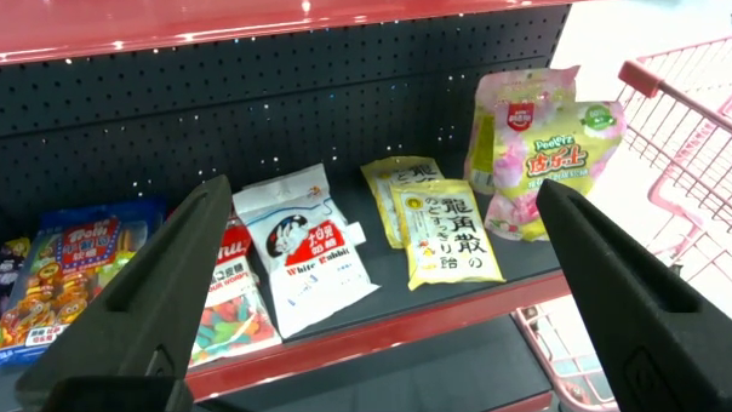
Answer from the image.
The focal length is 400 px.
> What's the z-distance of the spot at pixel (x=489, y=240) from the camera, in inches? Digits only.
23.5
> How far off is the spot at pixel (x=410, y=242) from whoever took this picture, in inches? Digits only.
22.1
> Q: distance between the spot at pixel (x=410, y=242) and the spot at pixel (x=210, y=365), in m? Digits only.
0.297
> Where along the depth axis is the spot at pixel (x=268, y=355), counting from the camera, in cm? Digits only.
47.2
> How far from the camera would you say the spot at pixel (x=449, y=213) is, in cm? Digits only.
60.0
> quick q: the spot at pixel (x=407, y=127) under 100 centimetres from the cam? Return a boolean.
true
